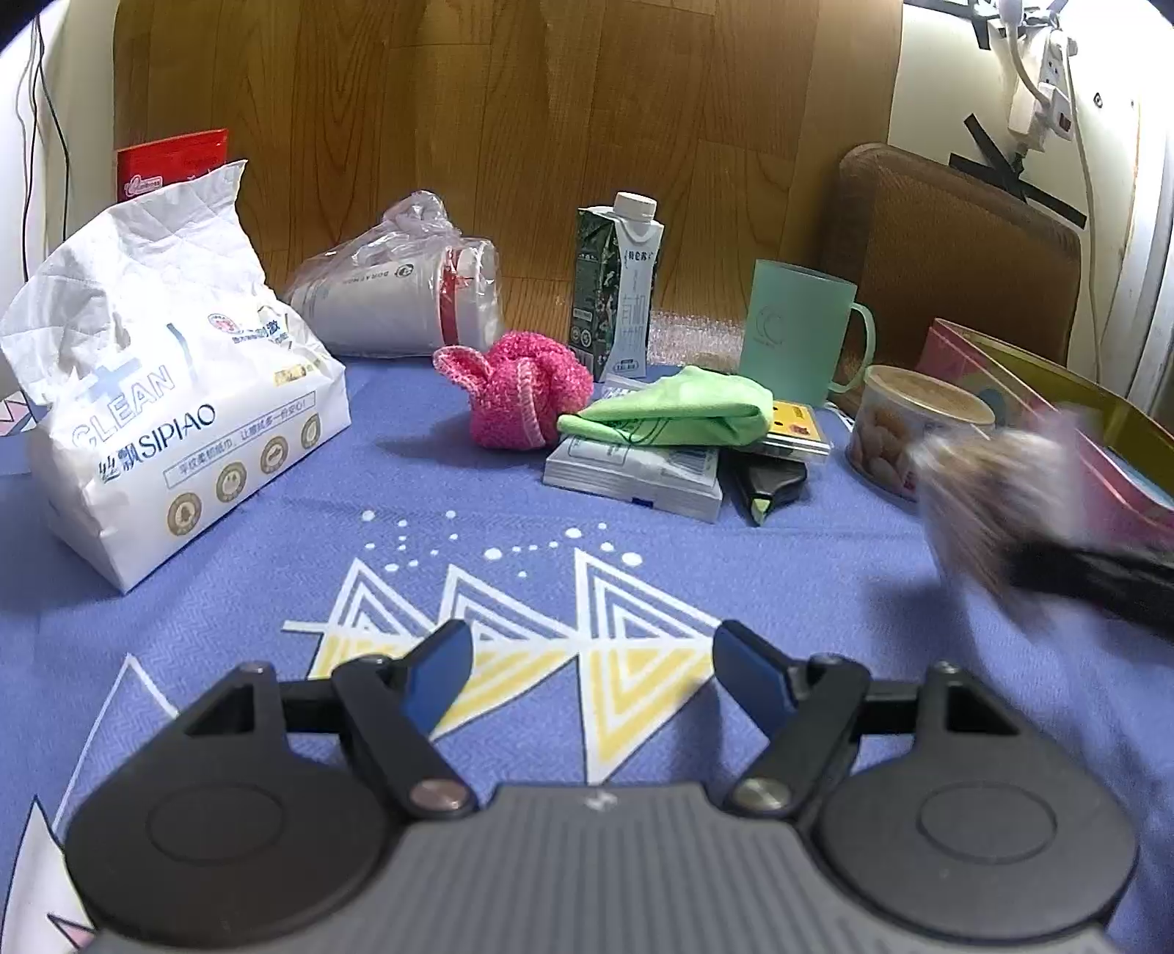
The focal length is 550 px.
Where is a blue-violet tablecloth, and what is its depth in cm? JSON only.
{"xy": [219, 588], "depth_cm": 15.9}
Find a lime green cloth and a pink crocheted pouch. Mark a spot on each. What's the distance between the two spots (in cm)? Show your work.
Lime green cloth: pixel (675, 415), depth: about 24.5 cm
Pink crocheted pouch: pixel (513, 397), depth: about 24.2 cm
Offset across the image: about 7.4 cm
Depth offset = 24.5 - 24.2 = 0.3 cm
Distance = sqrt(offset across the image^2 + depth offset^2) = sqrt(7.4^2 + 0.3^2) = 7.4 cm
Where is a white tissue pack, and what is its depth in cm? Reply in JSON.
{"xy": [161, 412], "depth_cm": 15.3}
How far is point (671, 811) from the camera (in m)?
0.056
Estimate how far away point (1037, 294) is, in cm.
41.2
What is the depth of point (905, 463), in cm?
26.6
